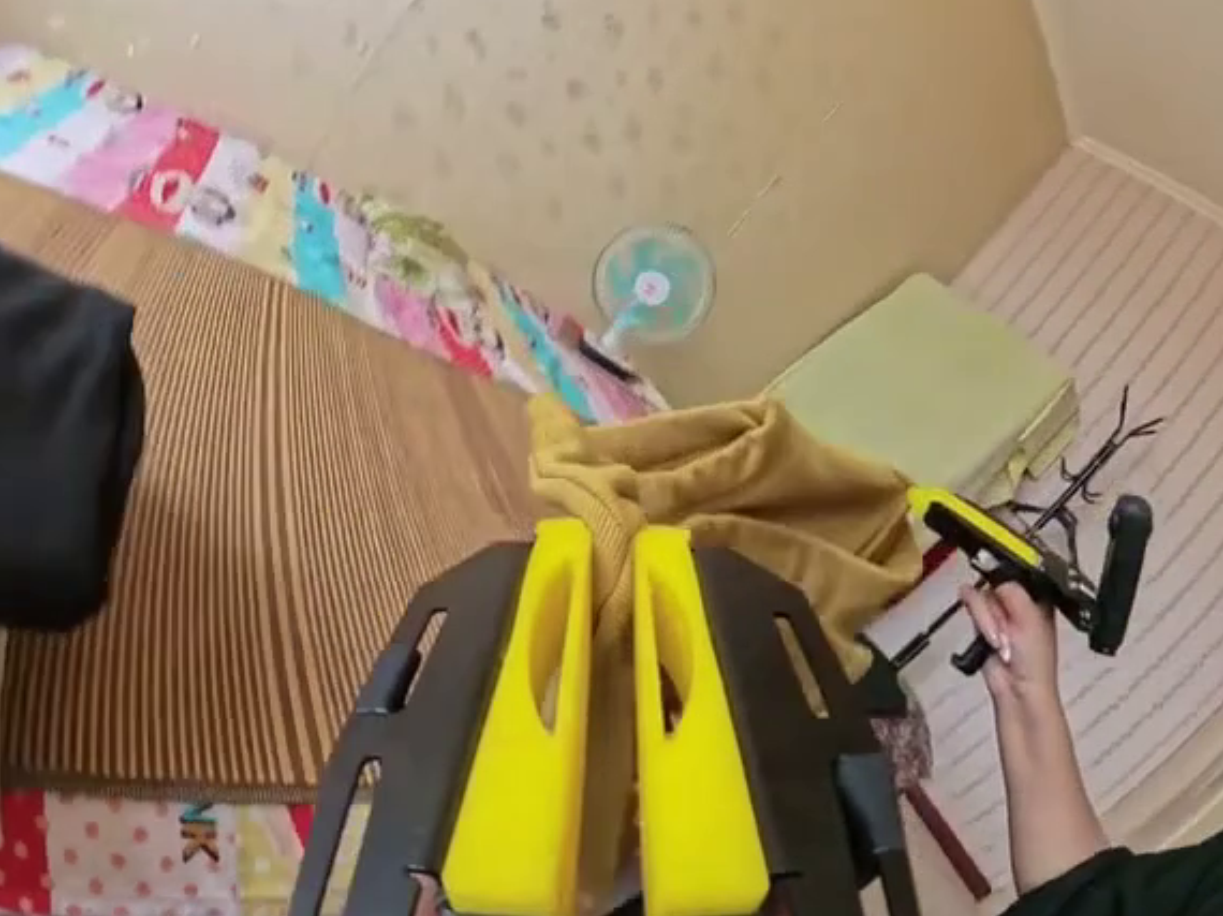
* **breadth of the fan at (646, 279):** 0.4 meters
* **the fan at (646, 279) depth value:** 1.7 meters
